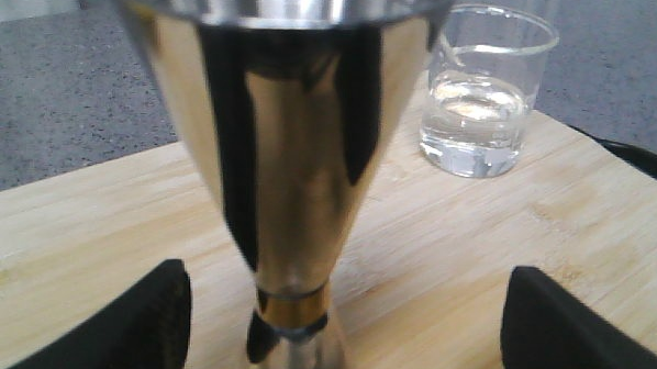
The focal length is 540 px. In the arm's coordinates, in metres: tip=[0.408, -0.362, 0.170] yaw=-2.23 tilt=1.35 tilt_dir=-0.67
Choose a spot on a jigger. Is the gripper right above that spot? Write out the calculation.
Jigger: at (289, 168)
Going straight down, the gripper lands at: (341, 360)
Gap right in the image ≈ -0.013 m
Gap up in the image ≈ -0.021 m, after correcting for the viewing angle (in raw pixels, the point is above the landing spot)
Image right, in the arm's axes = (cos(yaw), sin(yaw)) = (cos(-2.23), sin(-2.23)) = (-0.612, -0.790)
Image up, in the arm's axes = (-sin(yaw), cos(yaw)) = (0.790, -0.612)
Move = gap right × image right + gap up × image up = -0.013 × (-0.612, -0.790) + (-0.021) × (0.790, -0.612) = (-0.009, 0.023) m
Goal = tip + move = (0.408, -0.362) + (-0.009, 0.023) = (0.399, -0.339) m
Distance to move = √((-0.009)² + 0.023²) = 0.025 m
Lined up (within 0.02 m)? 0.025 ≥ 0.02, so no
